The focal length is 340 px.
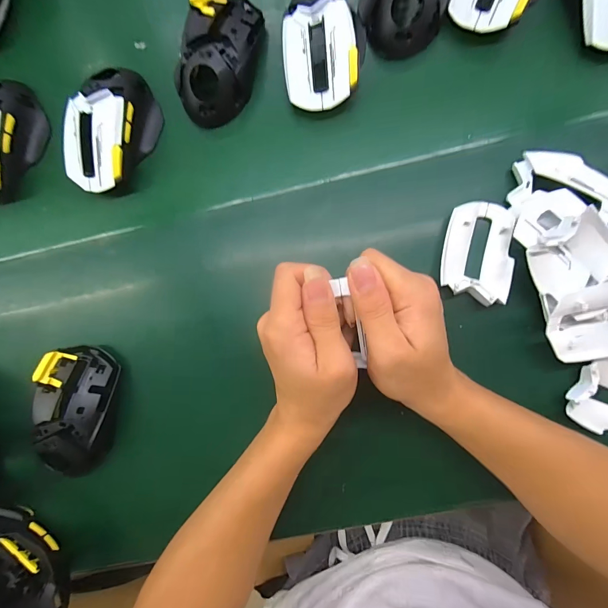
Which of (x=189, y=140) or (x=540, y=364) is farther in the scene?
(x=189, y=140)

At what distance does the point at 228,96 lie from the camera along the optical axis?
0.314 meters

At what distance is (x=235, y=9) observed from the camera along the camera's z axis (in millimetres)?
317

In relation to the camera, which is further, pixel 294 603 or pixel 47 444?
pixel 294 603

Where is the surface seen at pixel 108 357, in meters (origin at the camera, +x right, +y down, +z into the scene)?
(-0.175, 0.049, 0.302)

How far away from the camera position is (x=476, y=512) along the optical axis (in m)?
0.367

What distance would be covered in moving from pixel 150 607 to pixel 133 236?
0.301m

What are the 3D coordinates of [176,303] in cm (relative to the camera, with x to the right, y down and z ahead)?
(-12.9, 0.1, 34.5)

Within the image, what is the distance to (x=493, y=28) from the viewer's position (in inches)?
12.08

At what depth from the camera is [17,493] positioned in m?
0.303

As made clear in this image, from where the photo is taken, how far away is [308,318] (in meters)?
0.216

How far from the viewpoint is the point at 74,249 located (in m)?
0.319

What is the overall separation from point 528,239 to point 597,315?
3.15 inches

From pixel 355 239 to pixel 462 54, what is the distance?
0.621 ft

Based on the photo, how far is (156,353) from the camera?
33.6cm

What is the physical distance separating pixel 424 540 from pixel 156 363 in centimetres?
32.9

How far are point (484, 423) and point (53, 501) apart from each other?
0.386m

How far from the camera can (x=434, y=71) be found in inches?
13.39

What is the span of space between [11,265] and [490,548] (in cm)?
56.5

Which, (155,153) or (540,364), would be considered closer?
(540,364)

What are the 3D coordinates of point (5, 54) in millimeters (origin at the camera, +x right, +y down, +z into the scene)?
(-317, -264, 378)
